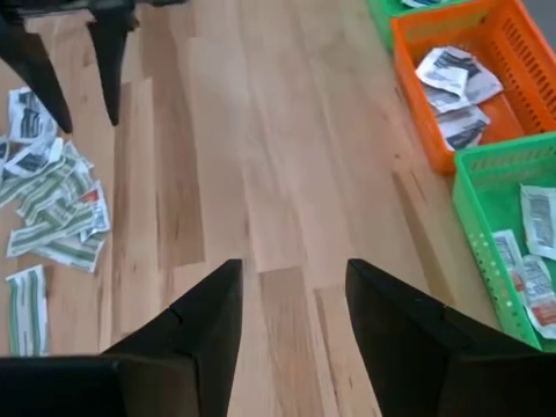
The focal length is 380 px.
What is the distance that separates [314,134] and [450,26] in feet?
0.53

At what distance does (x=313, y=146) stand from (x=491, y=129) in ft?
0.53

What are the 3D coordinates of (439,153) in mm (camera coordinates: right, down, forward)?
(130, -44, 307)

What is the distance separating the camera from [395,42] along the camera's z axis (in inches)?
13.56

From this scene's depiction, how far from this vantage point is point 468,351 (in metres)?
0.06

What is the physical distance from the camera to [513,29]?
0.34m

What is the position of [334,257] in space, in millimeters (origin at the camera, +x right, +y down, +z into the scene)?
(47, 42, 319)

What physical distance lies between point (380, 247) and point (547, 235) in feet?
0.41

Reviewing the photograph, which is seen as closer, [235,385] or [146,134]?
[235,385]

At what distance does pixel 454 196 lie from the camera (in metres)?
0.32

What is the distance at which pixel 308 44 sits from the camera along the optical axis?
41.8 centimetres

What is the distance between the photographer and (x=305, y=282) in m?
0.31

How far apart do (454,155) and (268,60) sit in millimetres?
231

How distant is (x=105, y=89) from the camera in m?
0.26

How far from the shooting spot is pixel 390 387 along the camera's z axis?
78 millimetres

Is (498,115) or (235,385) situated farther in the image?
(498,115)

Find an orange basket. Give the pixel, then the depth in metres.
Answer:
[529, 58], 0.330 metres
